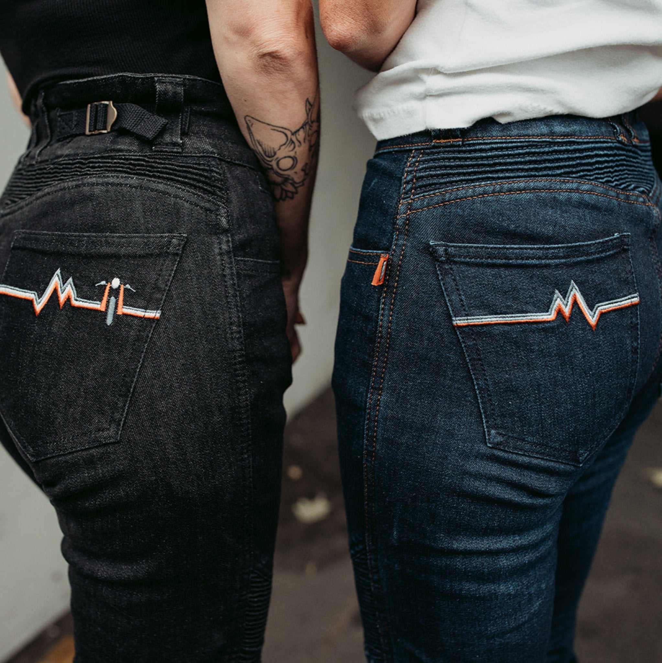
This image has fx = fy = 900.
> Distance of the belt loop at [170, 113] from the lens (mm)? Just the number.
682
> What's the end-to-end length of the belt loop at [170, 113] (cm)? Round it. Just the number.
5
